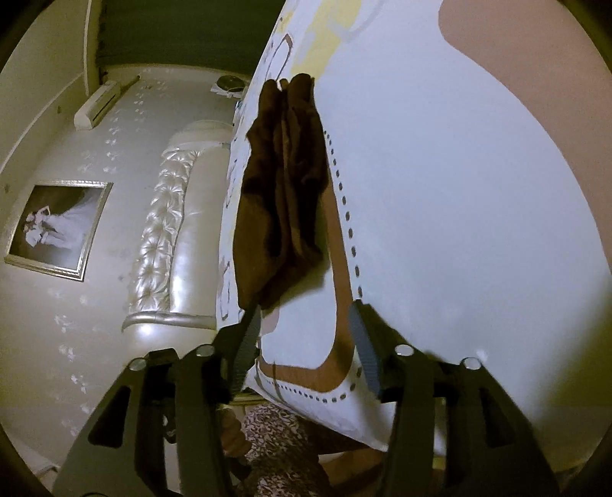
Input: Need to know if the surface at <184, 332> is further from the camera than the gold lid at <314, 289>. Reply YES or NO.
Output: gold lid not found
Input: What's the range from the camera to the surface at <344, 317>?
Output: 5 in
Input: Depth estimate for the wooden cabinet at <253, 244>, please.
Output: not found
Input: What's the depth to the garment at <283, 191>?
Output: 7 in
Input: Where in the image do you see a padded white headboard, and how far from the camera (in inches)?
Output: <168, 229>, 48 in
